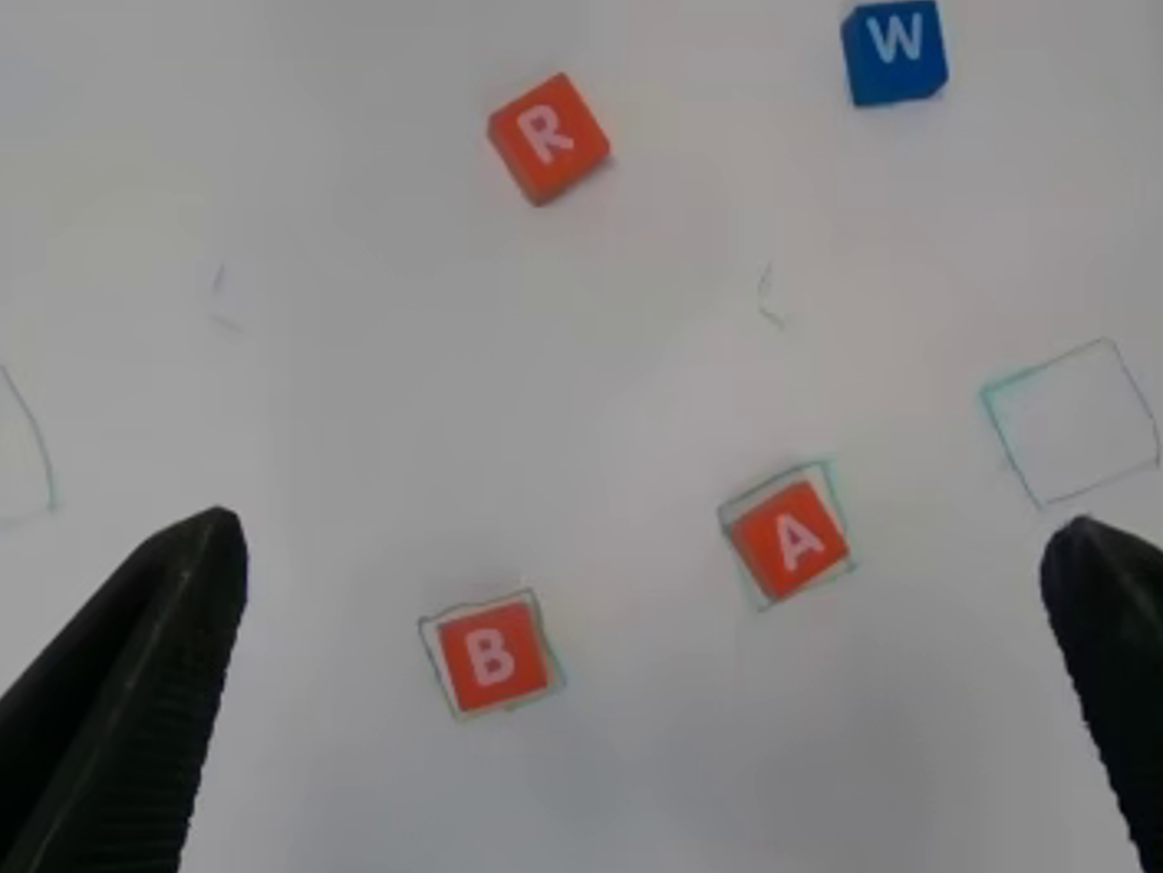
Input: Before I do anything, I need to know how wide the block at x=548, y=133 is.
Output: Approx. 33 millimeters.
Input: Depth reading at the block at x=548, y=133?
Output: Approx. 343 millimeters.
